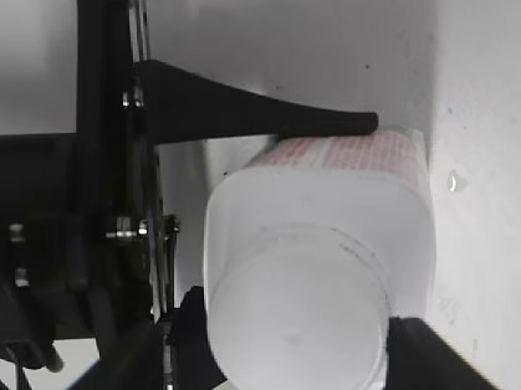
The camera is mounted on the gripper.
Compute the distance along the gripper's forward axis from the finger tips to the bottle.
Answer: about 0.6 inches
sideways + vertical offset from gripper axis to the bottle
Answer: right by 0.4 inches; up by 0.8 inches
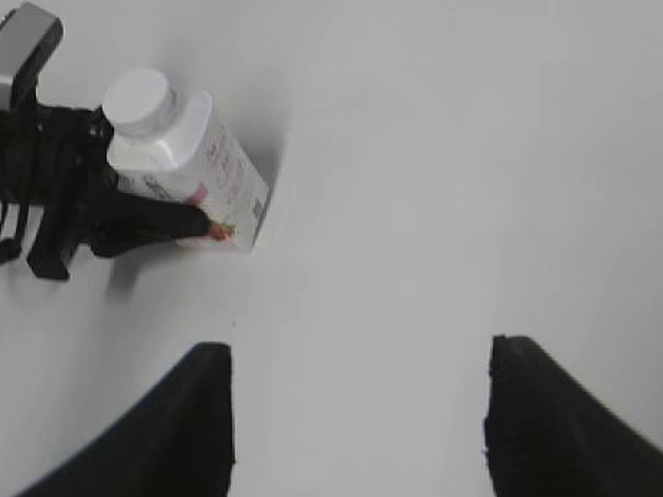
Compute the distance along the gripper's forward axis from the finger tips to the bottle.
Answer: about 11.2 inches
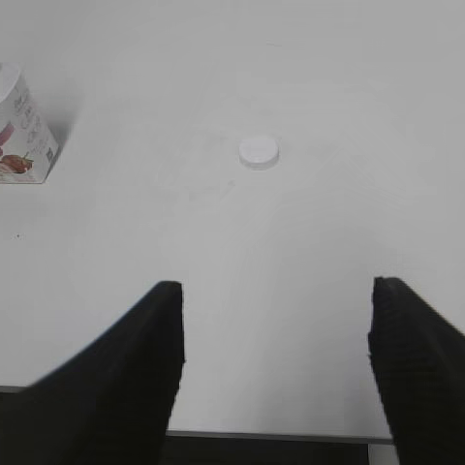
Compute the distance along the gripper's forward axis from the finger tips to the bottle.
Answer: about 11.9 inches
